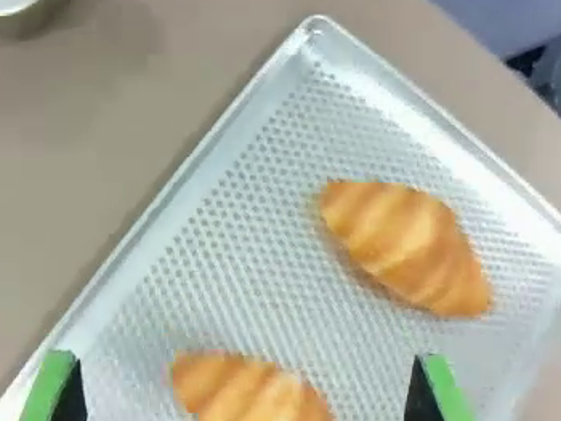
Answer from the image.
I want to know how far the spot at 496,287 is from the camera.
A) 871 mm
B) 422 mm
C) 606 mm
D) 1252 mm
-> B
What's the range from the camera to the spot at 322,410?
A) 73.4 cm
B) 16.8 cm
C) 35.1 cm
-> C
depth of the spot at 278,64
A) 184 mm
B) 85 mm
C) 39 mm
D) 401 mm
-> D
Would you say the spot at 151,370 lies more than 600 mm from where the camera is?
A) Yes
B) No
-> B
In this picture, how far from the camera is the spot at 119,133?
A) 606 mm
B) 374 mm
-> B
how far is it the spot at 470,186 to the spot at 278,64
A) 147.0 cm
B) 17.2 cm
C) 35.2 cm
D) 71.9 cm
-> B
